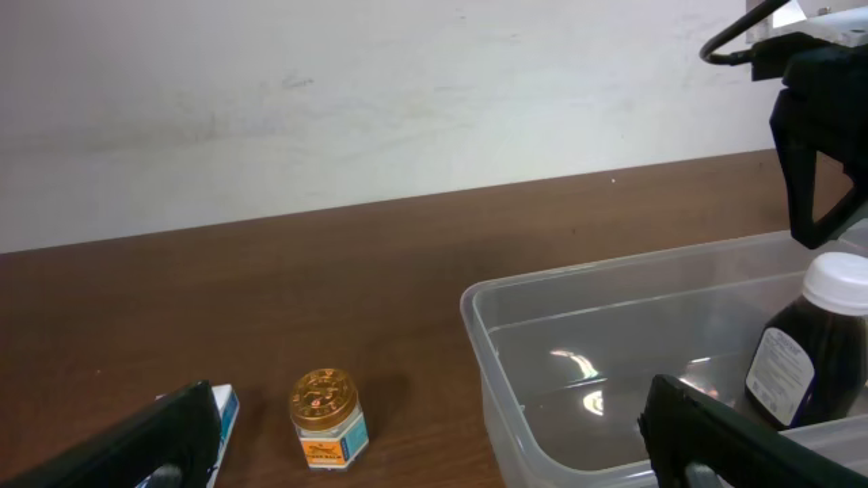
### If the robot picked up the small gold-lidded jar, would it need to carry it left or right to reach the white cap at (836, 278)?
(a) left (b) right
b

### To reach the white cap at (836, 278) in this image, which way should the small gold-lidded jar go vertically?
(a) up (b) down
a

